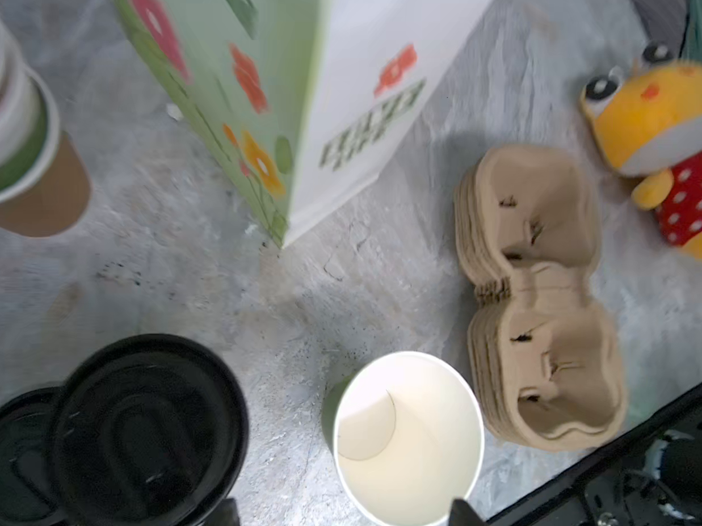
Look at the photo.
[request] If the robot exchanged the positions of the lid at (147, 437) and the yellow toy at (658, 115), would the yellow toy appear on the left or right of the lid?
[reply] Left
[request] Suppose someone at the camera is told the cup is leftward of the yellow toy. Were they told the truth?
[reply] Yes
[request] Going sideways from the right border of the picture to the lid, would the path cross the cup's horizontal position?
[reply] Yes
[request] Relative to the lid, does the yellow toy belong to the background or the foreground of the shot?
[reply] The background
